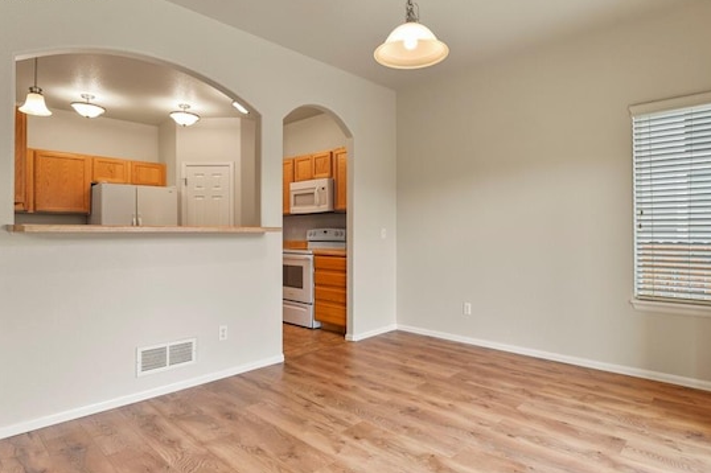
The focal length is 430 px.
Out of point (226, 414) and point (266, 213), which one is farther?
point (266, 213)

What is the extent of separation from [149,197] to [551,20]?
17.4 ft

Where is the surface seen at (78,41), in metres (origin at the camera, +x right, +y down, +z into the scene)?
(-1.72, -1.21, 2.72)

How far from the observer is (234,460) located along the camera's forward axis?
7.24ft

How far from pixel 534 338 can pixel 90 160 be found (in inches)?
237

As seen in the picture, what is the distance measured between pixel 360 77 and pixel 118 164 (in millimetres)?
3884

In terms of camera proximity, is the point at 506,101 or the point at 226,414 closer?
the point at 226,414

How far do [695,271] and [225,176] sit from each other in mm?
5687

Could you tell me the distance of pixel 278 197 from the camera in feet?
12.6

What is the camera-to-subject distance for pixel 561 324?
3740 millimetres

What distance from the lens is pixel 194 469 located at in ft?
6.98

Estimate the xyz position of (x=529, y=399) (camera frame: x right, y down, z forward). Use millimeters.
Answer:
(1178, 1103, 2921)

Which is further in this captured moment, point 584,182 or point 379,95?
point 379,95

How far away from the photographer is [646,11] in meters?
3.16

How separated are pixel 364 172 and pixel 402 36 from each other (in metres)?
2.58

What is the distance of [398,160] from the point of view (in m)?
5.01

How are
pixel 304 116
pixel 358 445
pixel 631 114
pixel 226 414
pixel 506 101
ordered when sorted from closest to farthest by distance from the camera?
pixel 358 445
pixel 226 414
pixel 631 114
pixel 506 101
pixel 304 116

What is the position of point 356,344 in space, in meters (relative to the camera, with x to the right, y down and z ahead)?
(0.01, 1.10, 4.44)

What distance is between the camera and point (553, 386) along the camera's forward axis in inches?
125

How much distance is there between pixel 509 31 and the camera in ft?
11.5

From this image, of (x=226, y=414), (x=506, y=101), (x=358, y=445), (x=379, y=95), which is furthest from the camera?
(x=379, y=95)

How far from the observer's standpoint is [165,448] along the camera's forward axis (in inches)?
92.2

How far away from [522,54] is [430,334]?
293 cm
